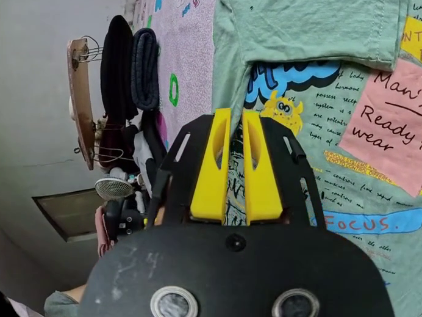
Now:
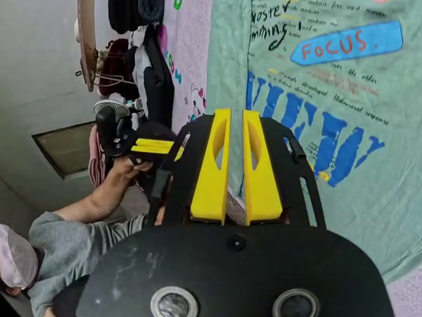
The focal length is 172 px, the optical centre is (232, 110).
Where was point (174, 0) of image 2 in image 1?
[169, 92]
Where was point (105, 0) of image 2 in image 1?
[98, 68]
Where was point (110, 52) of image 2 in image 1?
[107, 124]
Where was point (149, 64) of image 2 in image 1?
[150, 155]
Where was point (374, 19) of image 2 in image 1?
[401, 208]
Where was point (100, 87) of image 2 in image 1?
[100, 158]
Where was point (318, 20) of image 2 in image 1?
[343, 195]
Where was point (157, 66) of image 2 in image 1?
[159, 159]
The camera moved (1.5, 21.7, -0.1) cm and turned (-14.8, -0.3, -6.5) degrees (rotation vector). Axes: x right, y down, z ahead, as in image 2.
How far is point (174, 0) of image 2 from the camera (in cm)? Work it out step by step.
Same point in image 1: (169, 92)
Lens distortion: too large to triangulate
Depth by eye ≈ 66.6 cm
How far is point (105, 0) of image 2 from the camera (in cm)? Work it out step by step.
Same point in image 1: (98, 68)
Lens distortion: too large to triangulate
Depth by eye ≈ 142.2 cm
